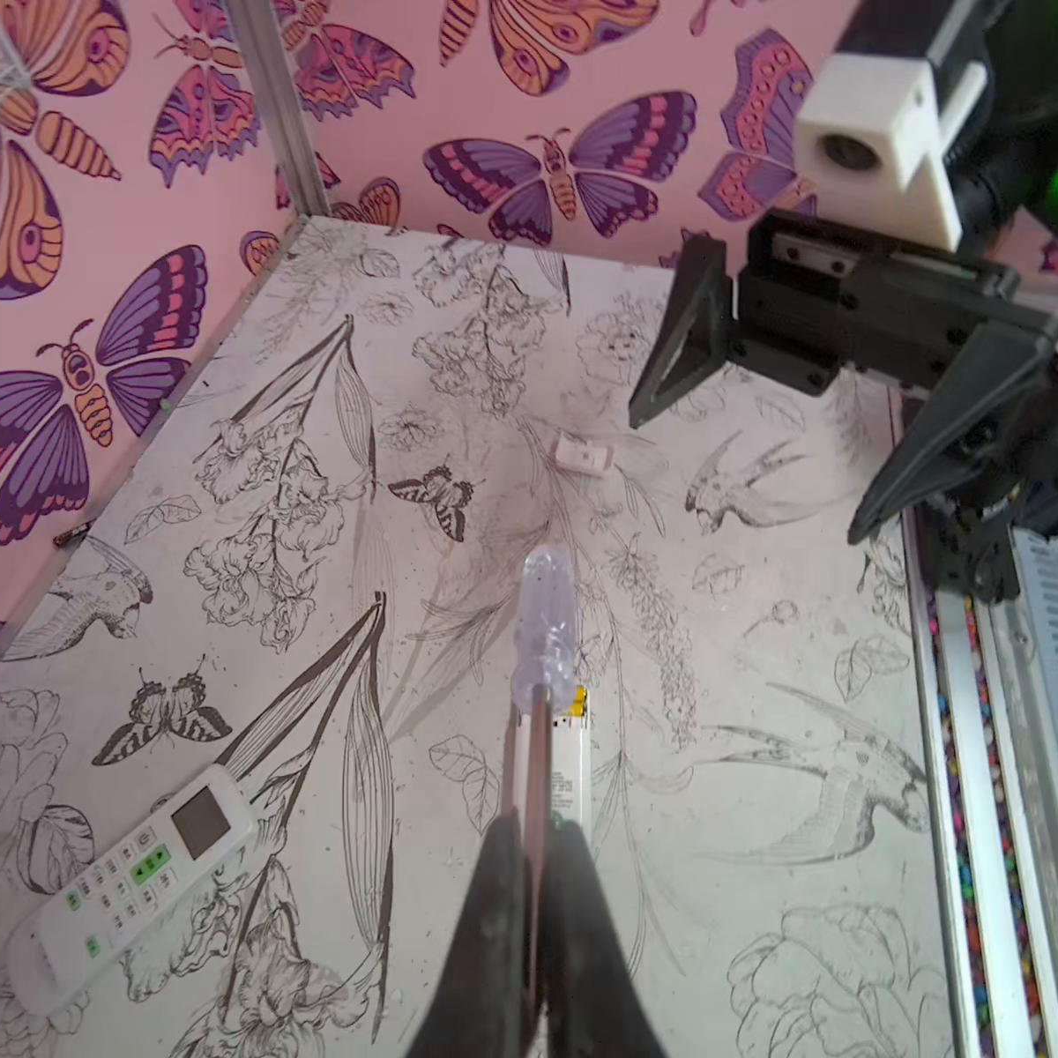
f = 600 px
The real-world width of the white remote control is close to 0.05 m.
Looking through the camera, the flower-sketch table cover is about 0.49 m away.
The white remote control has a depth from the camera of 0.36 m.
